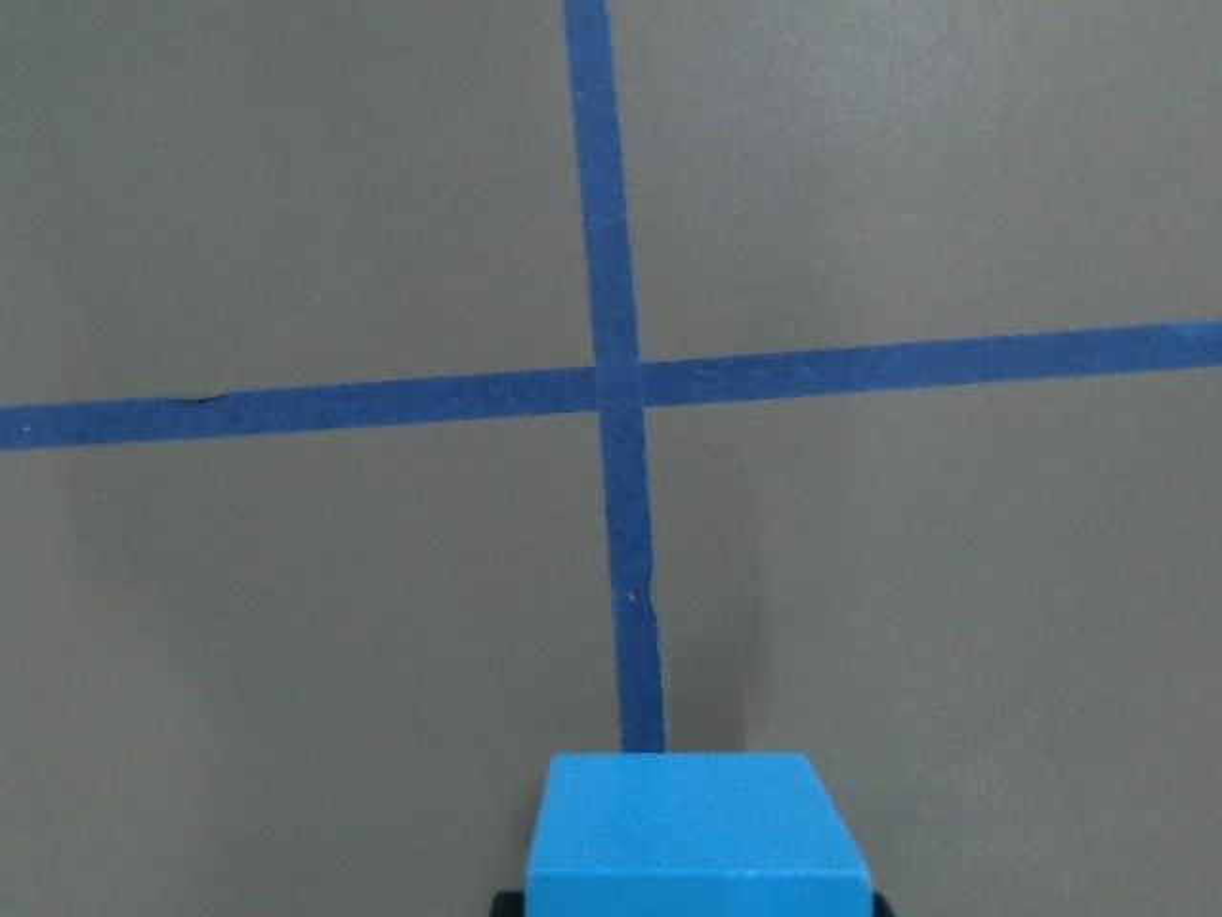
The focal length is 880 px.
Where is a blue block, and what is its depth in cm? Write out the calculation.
Pixel: (642, 835)
Opposite edges: (535, 834), (848, 834)
Apparent size = 848 - 535 = 313 px
True size ≈ 4.9 cm
Depth = focal length × true size / apparent size = 880 × 4.9 / 313 = 13.8 cm
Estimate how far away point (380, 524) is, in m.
0.200
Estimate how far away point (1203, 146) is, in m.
0.192
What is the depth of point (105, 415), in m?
0.203
